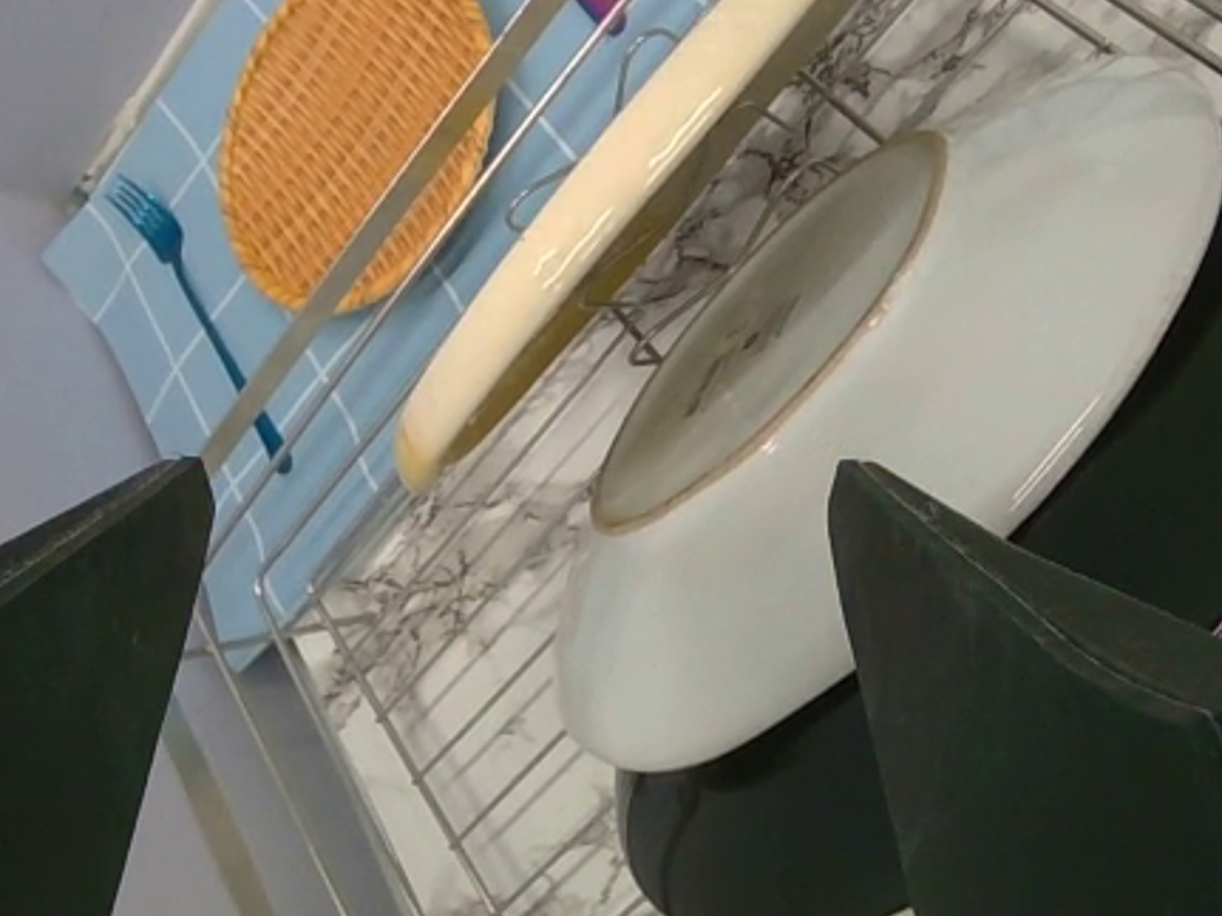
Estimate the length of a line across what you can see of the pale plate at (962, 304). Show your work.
Real span ≈ 19.4 cm
Edge pixels: (562, 712), (1191, 82)
Span in pixels = √((1191 - 562)² + (712 - 82)²) = 890 px
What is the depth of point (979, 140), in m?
0.247
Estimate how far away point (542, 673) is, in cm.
44.6
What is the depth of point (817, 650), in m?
0.195
